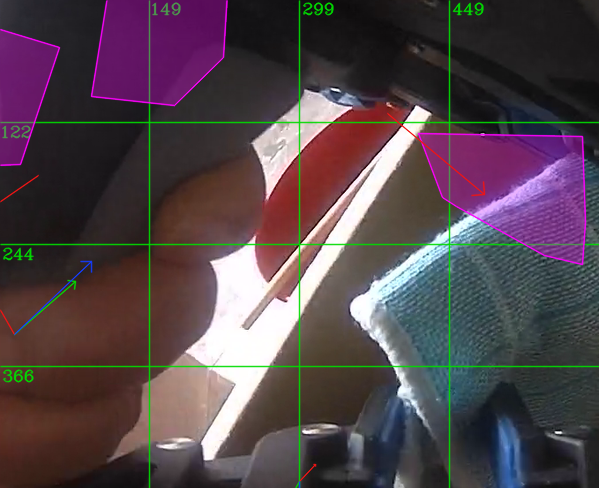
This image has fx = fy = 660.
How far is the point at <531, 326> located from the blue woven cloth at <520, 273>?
Around 0.012 m
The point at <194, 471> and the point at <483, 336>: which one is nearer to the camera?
The point at <194, 471>
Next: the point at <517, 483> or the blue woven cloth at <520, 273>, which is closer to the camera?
The point at <517, 483>
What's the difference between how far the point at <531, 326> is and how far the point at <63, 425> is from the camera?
Around 0.037 m
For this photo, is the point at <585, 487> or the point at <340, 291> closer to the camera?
The point at <585, 487>
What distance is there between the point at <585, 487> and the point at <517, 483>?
Around 0.013 m
